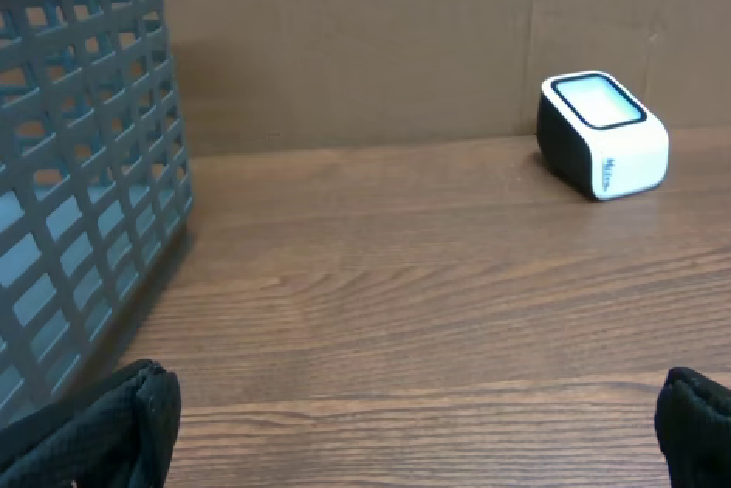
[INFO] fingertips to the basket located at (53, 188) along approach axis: 0.153 meters
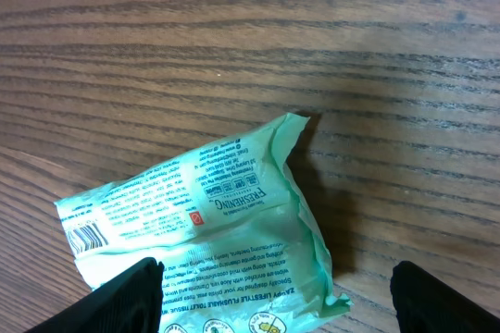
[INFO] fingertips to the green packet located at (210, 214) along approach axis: 0.016 meters
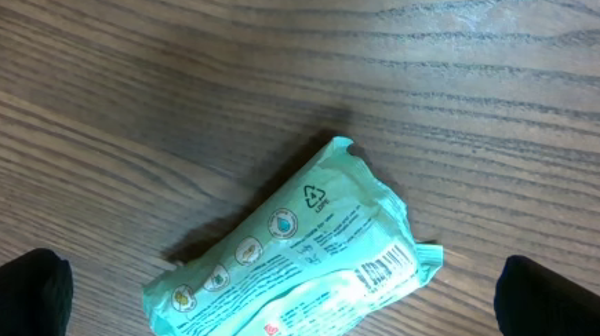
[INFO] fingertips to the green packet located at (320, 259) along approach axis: 0.076 meters
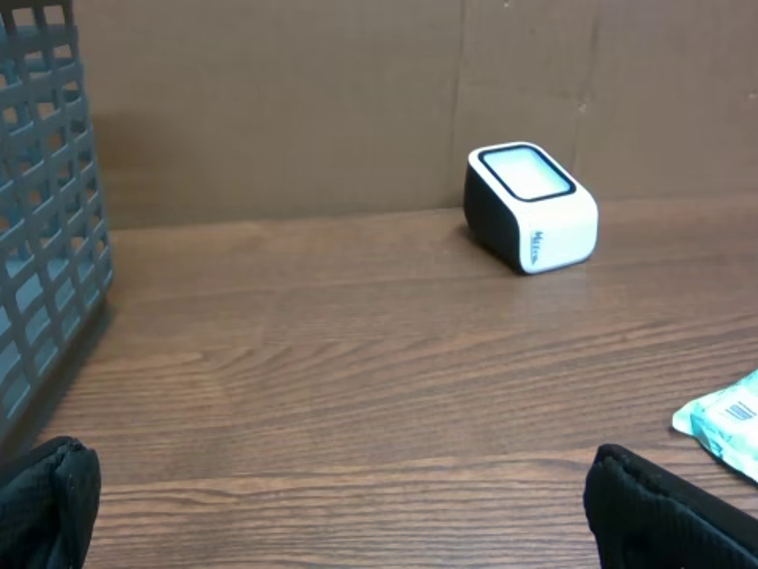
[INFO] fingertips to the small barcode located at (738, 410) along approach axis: 0.164 meters
